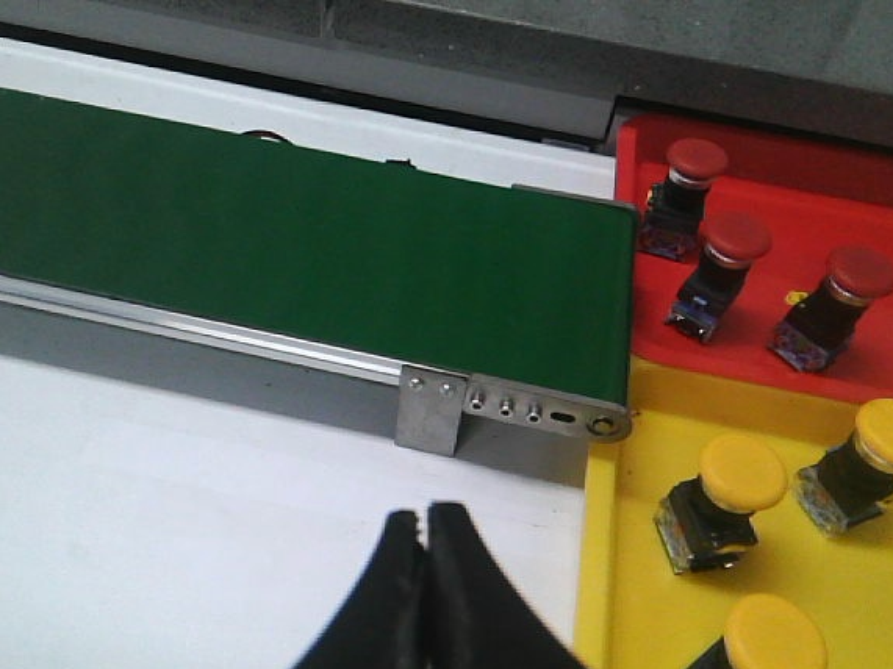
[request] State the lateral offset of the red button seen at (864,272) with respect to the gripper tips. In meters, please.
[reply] right by 0.236
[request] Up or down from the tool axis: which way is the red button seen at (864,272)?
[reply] down
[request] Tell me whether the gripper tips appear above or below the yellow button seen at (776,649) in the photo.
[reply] above
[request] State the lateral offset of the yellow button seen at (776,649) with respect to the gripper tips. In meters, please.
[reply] right by 0.129
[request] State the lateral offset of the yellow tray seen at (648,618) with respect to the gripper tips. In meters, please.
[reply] right by 0.105
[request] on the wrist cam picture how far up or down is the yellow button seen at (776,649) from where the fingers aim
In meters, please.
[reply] down by 0.132
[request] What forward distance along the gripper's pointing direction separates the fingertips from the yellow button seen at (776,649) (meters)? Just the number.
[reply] 0.135
